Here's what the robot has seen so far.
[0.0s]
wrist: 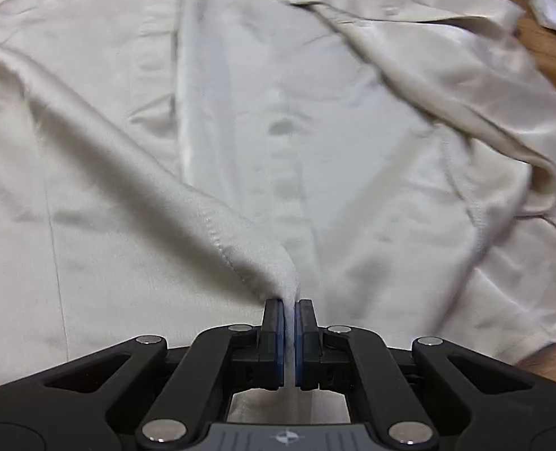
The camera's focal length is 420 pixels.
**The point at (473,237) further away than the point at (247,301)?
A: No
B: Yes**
B

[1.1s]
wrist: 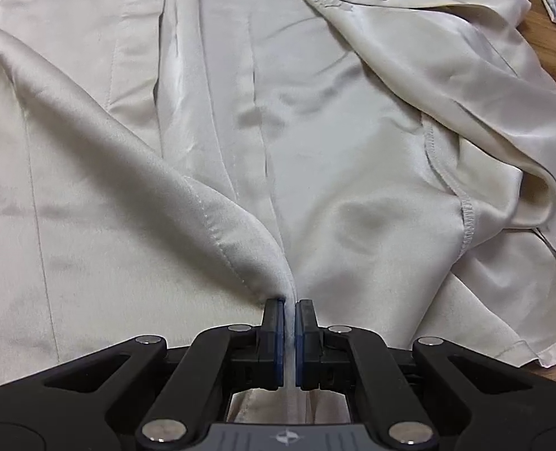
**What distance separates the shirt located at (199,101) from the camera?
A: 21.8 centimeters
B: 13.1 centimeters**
A

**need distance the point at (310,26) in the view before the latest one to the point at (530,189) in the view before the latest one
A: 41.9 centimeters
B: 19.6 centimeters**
B

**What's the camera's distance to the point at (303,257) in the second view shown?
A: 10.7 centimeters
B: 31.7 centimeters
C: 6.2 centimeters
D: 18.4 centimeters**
D

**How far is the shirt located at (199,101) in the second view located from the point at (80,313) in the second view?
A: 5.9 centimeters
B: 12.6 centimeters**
B

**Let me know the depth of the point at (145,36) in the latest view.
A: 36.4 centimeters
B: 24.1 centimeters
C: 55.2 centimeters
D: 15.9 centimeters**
B

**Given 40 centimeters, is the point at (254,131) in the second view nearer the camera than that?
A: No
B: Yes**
B

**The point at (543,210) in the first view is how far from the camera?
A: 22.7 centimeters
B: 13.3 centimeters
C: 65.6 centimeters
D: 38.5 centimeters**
A

